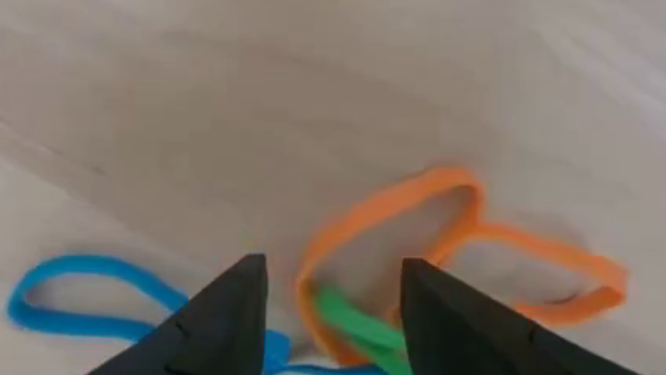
In this picture, how far from the camera is the spot at pixel 143,85? Reply in plain English. Answer: 116mm or so.
How far is the spot at pixel 181,325 from the spot at pixel 245,330? Reply in plain English. Answer: It's about 10mm.
Depth of the spot at pixel 618,189 from the viewer? Reply in plain English. Answer: The camera is 139mm from the spot at pixel 618,189.
